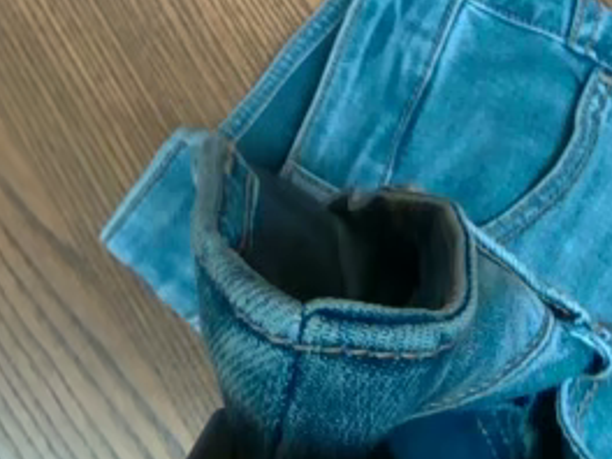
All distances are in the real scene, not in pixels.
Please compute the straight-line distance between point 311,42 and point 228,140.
~5.0 centimetres
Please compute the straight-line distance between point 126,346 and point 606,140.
~19.9 centimetres
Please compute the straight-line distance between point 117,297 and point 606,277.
~18.4 centimetres
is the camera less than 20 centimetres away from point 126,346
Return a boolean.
False
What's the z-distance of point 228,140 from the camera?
Close to 28.8 centimetres.
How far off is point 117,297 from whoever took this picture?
It's about 28.6 centimetres away.
